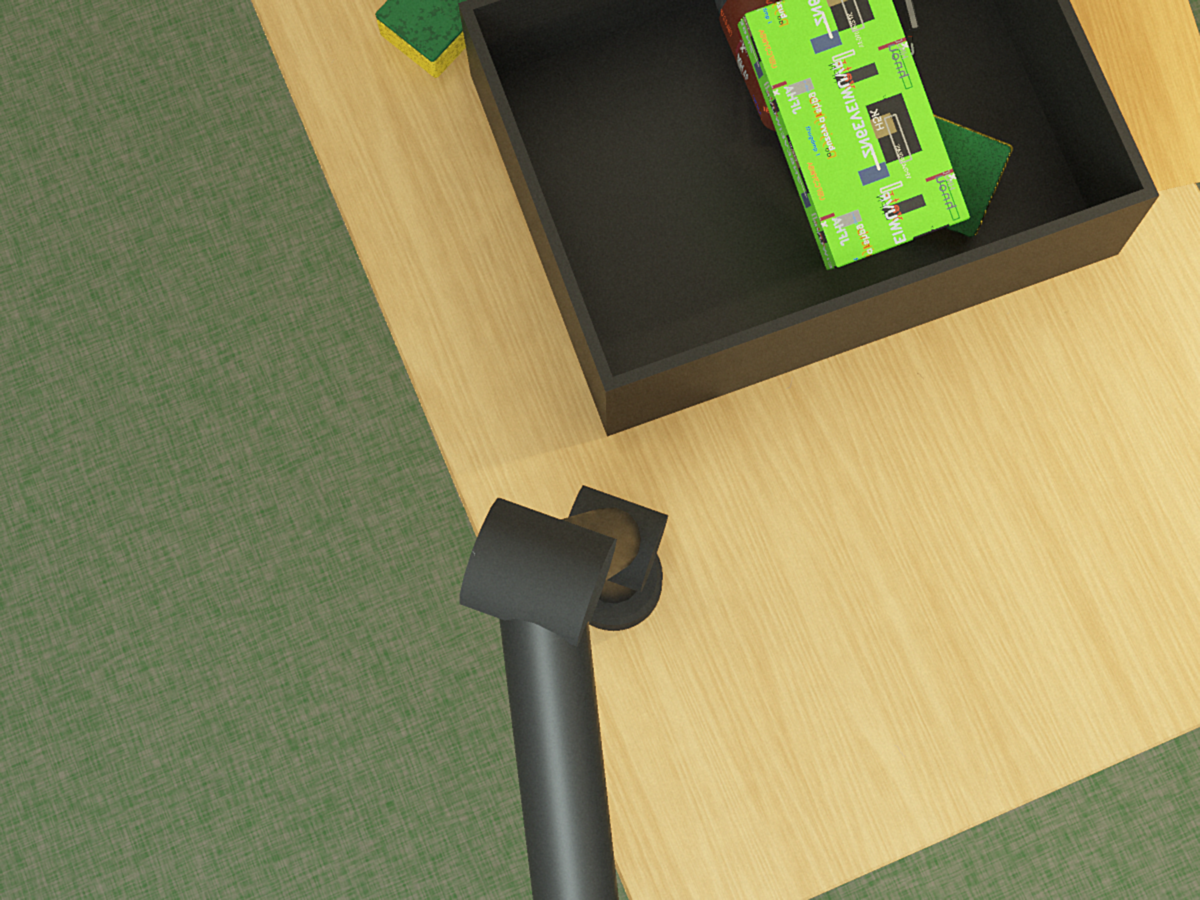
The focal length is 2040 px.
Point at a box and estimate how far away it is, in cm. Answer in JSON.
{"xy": [852, 124], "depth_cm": 139.6}
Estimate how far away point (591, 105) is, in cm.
152.9
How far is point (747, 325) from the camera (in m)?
1.486
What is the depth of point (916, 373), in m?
1.479
